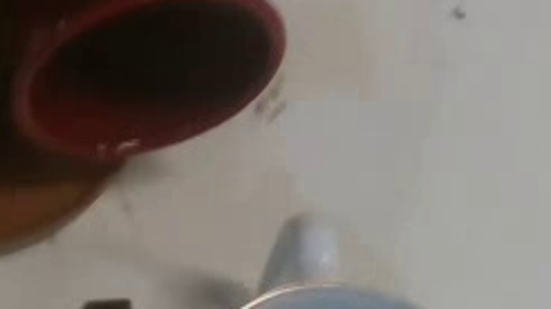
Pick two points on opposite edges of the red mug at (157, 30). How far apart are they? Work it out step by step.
Actual size ≈ 9.2 cm
Edge pixels: (17, 16), (282, 44)
Size in the image = √((282 − 17)² + (44 − 16)²) = 266 px
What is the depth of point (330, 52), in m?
0.594
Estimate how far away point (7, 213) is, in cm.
51.5
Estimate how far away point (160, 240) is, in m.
0.537
